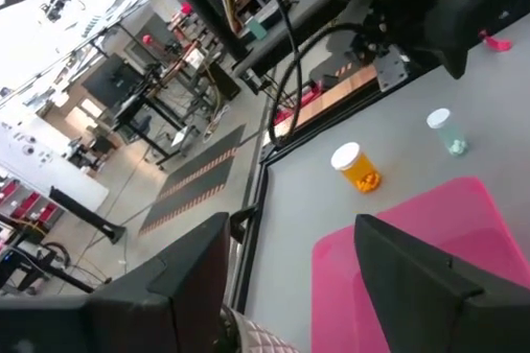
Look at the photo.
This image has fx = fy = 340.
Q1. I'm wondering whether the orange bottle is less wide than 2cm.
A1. No.

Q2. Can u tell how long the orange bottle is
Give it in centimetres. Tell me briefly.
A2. Somewhere around 8cm.

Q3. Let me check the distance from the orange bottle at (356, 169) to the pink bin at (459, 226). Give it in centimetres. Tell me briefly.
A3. That's roughly 15cm.

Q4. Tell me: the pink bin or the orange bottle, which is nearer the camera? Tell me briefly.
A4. Should be the pink bin.

